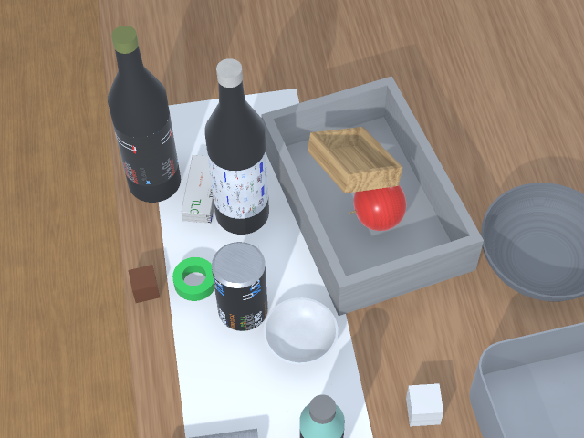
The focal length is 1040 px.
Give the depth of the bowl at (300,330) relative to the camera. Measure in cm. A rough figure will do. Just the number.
136
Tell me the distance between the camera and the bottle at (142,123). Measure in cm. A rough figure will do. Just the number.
133
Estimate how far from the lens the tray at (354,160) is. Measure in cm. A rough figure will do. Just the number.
143
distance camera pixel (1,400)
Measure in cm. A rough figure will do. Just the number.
223
